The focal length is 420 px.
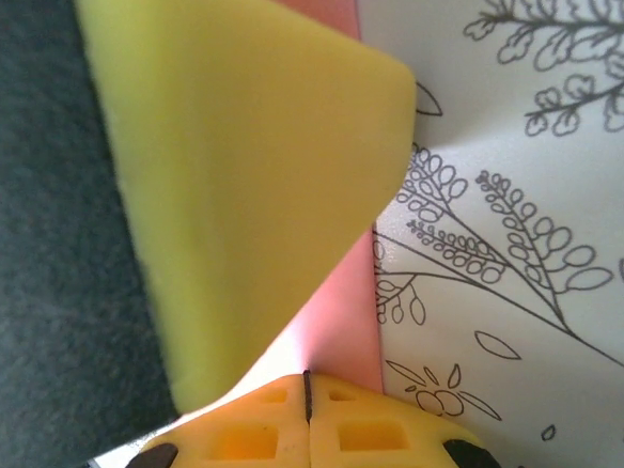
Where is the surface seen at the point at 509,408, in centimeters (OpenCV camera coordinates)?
(3.0, 2.7, 6.3)

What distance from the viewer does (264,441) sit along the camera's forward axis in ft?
0.228

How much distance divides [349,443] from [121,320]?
0.054m

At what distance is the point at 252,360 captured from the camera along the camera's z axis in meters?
0.038

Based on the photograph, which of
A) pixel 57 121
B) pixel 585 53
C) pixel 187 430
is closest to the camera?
pixel 57 121

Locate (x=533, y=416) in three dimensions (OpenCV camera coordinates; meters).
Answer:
(0.033, 0.027, 0.061)

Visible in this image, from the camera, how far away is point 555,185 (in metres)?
0.049

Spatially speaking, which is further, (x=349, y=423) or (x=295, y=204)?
(x=349, y=423)

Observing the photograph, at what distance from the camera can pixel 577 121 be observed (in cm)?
4.6

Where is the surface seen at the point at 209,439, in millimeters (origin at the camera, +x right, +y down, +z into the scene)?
(-16, 32, 64)

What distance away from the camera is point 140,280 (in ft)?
0.094

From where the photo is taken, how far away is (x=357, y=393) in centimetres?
7.9

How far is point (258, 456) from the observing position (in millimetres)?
69

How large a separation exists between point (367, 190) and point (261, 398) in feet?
0.158

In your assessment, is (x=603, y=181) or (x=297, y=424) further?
(x=297, y=424)

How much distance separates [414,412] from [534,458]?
0.019 metres

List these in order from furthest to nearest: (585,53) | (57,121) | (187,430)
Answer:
(187,430), (585,53), (57,121)

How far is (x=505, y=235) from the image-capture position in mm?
55

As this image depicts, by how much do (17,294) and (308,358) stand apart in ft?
0.228

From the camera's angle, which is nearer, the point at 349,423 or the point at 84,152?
the point at 84,152

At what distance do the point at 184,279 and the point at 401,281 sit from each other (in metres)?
0.045

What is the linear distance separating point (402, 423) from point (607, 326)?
0.112 ft

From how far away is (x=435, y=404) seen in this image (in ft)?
0.238
